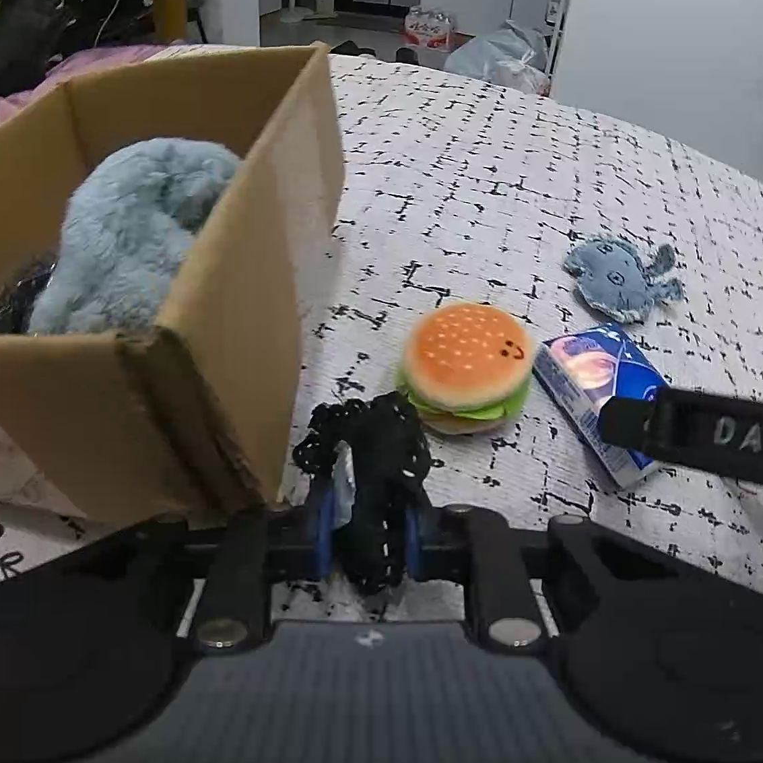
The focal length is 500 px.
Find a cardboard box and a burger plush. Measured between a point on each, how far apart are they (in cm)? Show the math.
Cardboard box: at (118, 428), depth ≈ 9.2 cm
Burger plush: at (466, 368), depth ≈ 17.5 cm
Difference in the image plane ≈ 8.6 cm
Depth difference = 17.5 - 9.2 = 8.3 cm
Straight-line distance = sqrt(difference in the image plane^2 + depth difference^2) = sqrt(8.6^2 + 8.3^2) = 12.0 cm
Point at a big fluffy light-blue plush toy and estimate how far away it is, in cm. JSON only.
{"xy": [133, 219], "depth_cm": 13.9}
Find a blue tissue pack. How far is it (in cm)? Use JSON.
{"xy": [596, 364], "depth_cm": 19.6}
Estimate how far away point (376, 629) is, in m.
0.06
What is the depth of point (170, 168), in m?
0.15
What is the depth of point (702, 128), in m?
1.09
